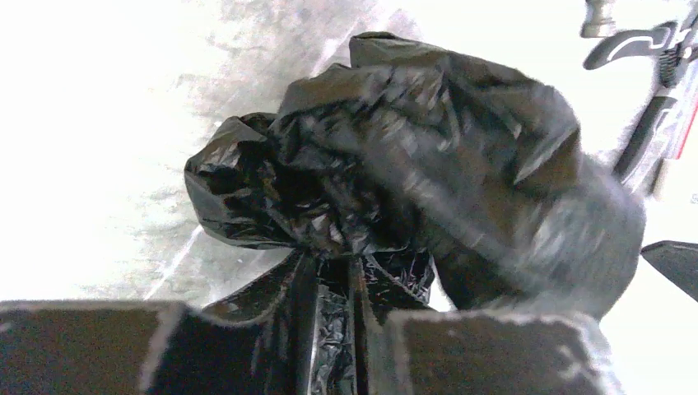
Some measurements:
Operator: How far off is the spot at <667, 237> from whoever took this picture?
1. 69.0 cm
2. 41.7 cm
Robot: 2
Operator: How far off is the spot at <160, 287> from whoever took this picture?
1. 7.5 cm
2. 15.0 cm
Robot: 2
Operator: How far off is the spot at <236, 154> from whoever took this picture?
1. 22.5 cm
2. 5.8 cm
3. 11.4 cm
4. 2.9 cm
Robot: 3
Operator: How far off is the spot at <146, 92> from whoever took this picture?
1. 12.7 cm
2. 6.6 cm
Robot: 1
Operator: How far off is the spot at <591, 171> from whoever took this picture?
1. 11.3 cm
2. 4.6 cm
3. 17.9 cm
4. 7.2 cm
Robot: 1
